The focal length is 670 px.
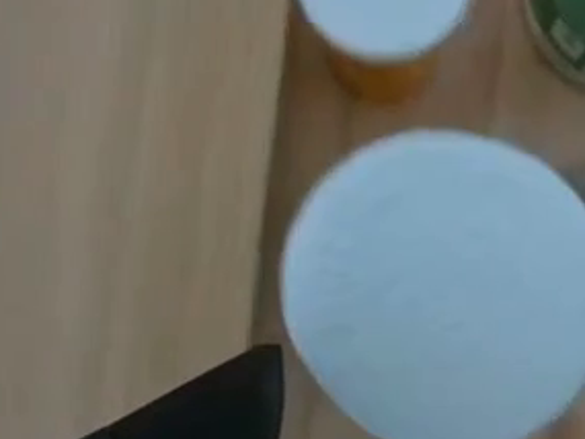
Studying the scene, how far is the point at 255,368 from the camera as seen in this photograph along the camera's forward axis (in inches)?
3.80

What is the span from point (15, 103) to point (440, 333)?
147 mm

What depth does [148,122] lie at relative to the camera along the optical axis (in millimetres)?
195

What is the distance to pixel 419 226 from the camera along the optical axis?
0.101m

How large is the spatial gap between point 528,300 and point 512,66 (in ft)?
0.488

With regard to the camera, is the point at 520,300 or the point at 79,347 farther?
the point at 79,347

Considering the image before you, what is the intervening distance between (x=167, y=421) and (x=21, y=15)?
155mm

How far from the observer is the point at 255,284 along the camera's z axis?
0.192 metres

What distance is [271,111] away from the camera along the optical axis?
192 millimetres

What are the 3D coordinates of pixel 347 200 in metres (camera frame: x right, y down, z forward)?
(0.009, -0.003, 0.103)

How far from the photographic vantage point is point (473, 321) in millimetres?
99

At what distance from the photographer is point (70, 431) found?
193 millimetres

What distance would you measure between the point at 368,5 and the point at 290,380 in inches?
4.98

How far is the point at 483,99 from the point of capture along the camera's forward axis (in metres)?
0.226

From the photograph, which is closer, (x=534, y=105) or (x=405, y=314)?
(x=405, y=314)

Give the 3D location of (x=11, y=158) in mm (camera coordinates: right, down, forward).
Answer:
(-74, -16, 200)

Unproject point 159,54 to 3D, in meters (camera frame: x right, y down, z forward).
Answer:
(-0.035, -0.045, 0.196)

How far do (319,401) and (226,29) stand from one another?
122 mm

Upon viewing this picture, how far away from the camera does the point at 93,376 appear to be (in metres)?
0.193

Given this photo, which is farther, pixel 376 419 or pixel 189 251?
pixel 189 251

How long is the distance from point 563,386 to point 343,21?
0.351ft
